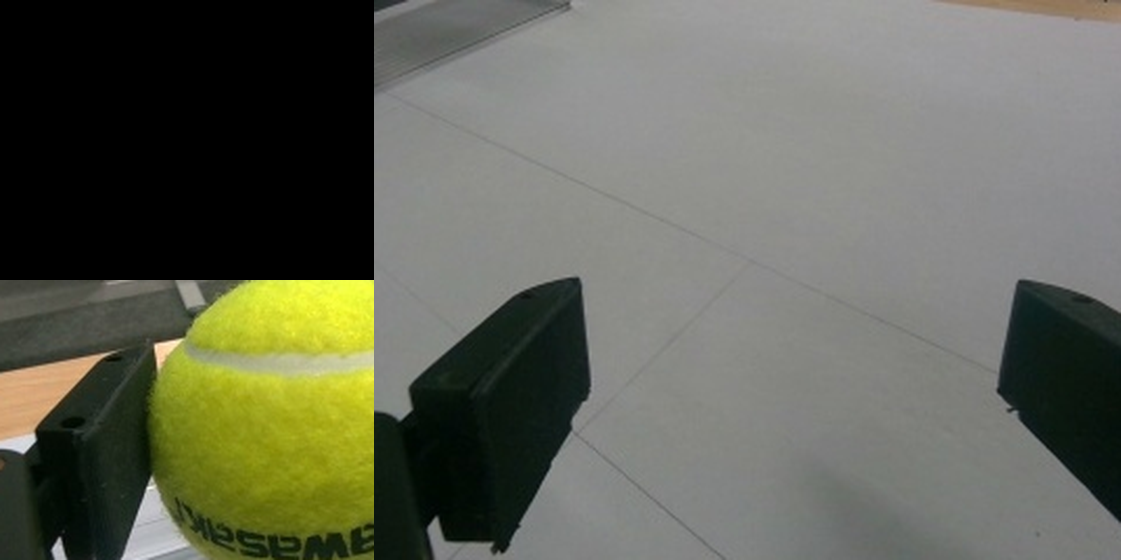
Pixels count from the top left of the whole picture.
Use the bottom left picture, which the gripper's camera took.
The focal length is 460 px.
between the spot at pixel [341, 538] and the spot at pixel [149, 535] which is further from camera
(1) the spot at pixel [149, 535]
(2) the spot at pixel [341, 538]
1
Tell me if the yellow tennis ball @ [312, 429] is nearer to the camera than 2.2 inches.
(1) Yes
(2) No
2
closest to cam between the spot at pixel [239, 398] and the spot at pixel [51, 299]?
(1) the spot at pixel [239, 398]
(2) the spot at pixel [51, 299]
1
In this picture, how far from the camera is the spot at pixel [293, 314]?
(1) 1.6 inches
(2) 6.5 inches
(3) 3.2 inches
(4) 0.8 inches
3
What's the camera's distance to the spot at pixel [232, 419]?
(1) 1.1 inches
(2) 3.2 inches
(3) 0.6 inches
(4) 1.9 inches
2
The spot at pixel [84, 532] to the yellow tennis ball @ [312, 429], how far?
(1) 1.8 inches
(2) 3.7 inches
1
